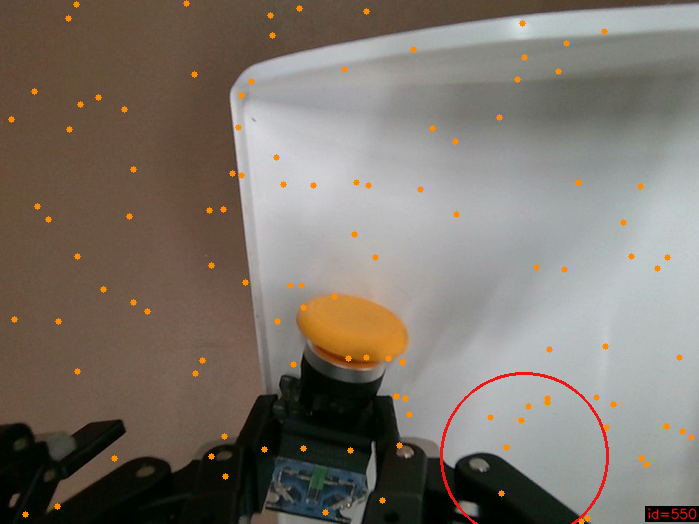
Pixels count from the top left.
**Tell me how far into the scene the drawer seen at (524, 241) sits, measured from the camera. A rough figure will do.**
Its depth is about 14 cm.

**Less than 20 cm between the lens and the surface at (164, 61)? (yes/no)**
No

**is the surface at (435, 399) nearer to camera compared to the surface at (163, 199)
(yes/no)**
Yes

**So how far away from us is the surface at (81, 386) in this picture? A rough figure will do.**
Roughly 40 cm from the viewpoint.

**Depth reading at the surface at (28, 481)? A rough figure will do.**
It's roughly 18 cm from the lens.

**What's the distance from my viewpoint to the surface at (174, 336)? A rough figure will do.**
That's 39 cm.

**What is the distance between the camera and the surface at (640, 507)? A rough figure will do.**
Close to 19 cm.

